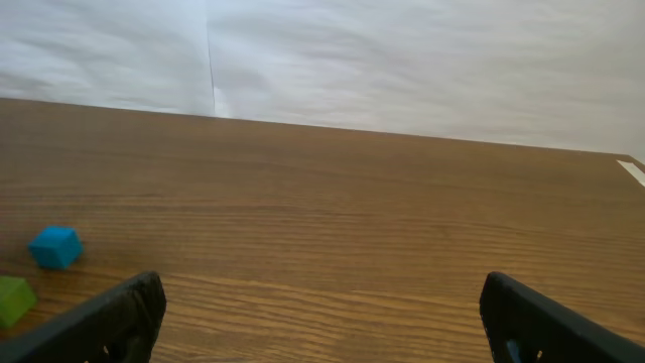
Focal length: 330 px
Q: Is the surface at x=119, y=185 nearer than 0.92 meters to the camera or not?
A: yes
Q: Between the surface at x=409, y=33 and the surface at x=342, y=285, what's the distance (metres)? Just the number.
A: 0.418
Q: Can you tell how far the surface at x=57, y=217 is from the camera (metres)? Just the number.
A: 0.368
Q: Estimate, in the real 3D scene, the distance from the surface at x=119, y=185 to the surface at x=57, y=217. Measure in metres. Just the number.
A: 0.077
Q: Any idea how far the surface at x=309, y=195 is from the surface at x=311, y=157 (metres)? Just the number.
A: 0.103
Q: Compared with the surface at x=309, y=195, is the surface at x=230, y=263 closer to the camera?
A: yes
